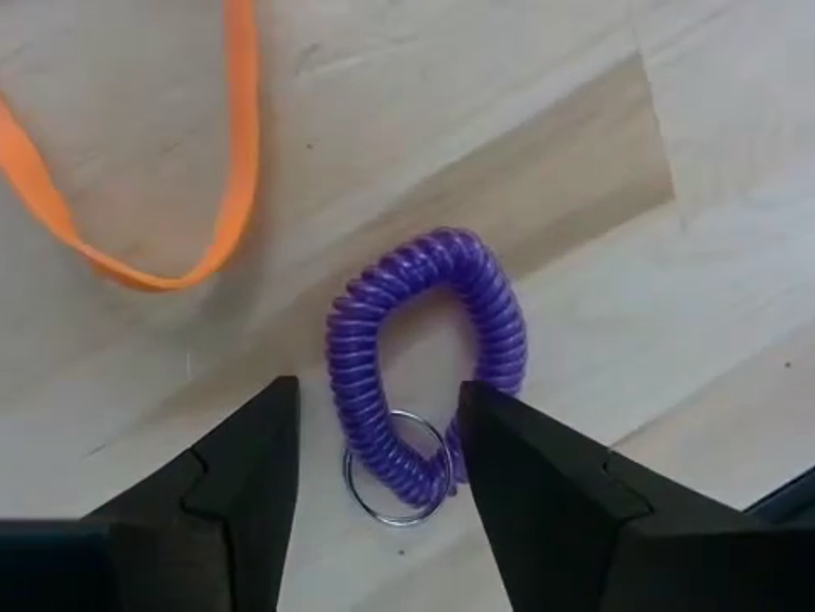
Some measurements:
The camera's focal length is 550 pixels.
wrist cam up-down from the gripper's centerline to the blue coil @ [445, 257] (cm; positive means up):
3.2
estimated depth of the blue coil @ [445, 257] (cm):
9.5
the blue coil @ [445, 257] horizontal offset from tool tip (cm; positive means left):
-1.1
